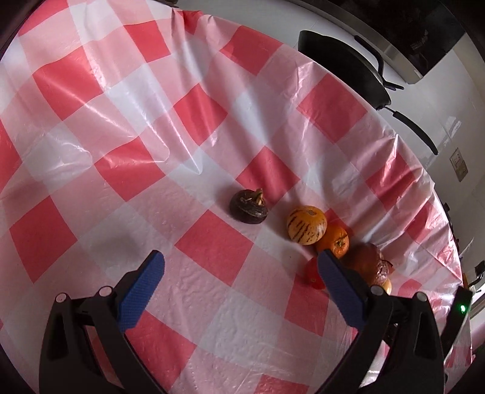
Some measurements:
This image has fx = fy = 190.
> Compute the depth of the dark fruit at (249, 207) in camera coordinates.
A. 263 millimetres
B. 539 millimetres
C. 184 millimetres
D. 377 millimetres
C
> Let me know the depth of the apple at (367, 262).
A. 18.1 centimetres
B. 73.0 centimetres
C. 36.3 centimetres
A
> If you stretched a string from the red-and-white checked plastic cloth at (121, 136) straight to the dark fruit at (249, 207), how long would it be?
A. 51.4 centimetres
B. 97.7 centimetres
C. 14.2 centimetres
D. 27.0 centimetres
C
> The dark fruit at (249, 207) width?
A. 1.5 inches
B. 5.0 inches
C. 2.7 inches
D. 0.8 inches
A
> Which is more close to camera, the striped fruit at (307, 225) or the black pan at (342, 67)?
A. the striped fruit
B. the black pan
A
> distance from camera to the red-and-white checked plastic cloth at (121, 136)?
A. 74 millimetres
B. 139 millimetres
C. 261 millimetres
B
